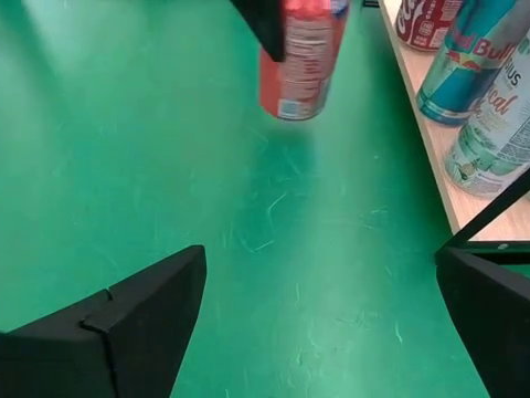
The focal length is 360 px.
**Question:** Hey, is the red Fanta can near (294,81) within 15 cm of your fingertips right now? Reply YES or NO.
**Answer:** NO

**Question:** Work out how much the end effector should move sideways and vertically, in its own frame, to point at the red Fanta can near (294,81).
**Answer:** left 0.7 cm; up 4.5 cm

